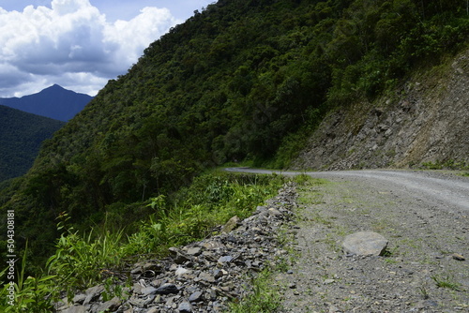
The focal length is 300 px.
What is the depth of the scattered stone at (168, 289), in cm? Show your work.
Endpoints: (155, 291), (178, 289)
Real size: about 24.1 cm
Apparent size = sqrt((178 - 155)^2 + (291 - 289)^2) = 23 px
Distance from the camera = focal length * real size / apparent size = 300 * 24.1 / 23 = 314.3 cm
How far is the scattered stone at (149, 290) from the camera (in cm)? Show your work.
Endpoints: (141, 291), (157, 289)
Real size: about 16.4 cm
Apparent size = sqrt((157 - 141)^2 + (291 - 289)^2) = 16 px
Distance from the camera = focal length * real size / apparent size = 300 * 16.4 / 16 = 307.5 cm
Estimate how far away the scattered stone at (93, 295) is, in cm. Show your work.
Endpoints: (83, 304), (103, 286)
Real size: about 29.2 cm
Apparent size = sqrt((103 - 83)^2 + (304 - 286)^2) = 27 px
Distance from the camera = focal length * real size / apparent size = 300 * 29.2 / 27 = 324.4 cm
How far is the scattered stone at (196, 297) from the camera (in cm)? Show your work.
Endpoints: (188, 297), (202, 297)
Real size: about 13.1 cm
Apparent size = 202 - 188 = 14 px
Distance from the camera = focal length * real size / apparent size = 300 * 13.1 / 14 = 280.7 cm
